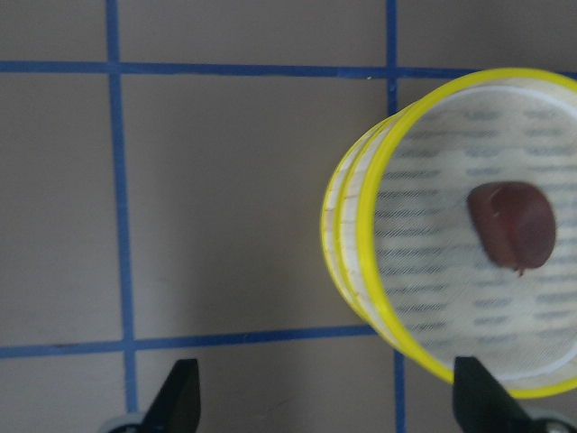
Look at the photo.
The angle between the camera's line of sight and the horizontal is 82 degrees.
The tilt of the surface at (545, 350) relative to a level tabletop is 19 degrees.
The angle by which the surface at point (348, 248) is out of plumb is 5 degrees.
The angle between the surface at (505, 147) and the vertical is 73 degrees.
